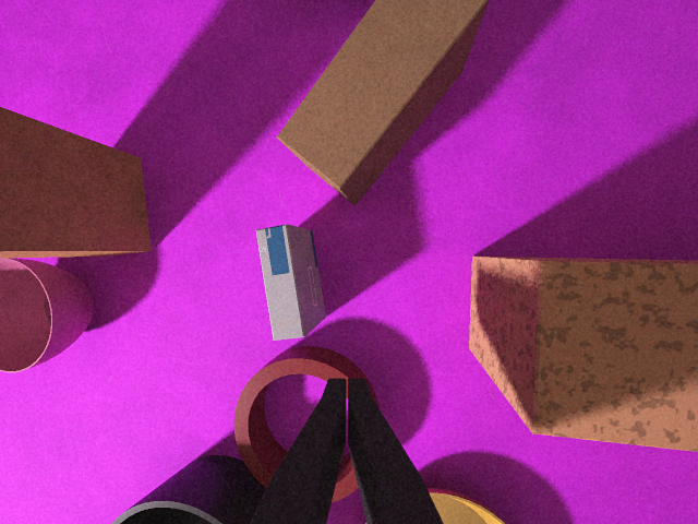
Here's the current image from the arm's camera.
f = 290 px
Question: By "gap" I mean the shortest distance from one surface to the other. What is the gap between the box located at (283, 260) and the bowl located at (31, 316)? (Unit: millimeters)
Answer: 158

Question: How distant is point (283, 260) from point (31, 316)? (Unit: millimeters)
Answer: 244

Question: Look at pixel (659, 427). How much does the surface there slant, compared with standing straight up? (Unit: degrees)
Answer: 90

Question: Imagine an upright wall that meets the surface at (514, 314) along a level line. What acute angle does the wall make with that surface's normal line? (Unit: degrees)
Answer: 90

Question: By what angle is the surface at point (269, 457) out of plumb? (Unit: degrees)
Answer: 0

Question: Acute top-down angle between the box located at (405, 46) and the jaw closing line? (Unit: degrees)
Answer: 50

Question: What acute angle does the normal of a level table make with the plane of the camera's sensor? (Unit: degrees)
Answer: 80

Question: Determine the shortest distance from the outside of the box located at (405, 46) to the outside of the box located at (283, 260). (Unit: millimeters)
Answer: 32

